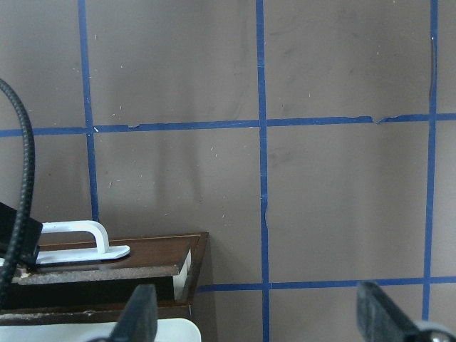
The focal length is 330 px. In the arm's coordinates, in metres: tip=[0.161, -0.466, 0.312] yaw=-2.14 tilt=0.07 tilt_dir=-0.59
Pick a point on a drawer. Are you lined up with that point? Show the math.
Drawer: pixel (107, 274)
Where the gripper would land: (239, 204)
Offset right in the image ≈ -0.127 m
Offset up in the image ≈ -0.039 m
Image right, in the arm's axes = (cos(yaw), sin(yaw)) = (cos(-2.14), sin(-2.14)) = (-0.539, -0.842)
Image up, in the arm's axes = (-sin(yaw), cos(yaw)) = (0.842, -0.539)
Move = offset right * image right + offset up * image up = -0.127 * (-0.539, -0.842) + (-0.039) * (0.842, -0.539) = (0.036, 0.128) m
Target = tip + move = (0.161, -0.466) + (0.036, 0.128) = (0.197, -0.338) m
Length of the move = sqrt(0.036^2 + 0.128^2) = 0.133 m
Lined up (within 0.02 m)? 0.133 >= 0.02, so no
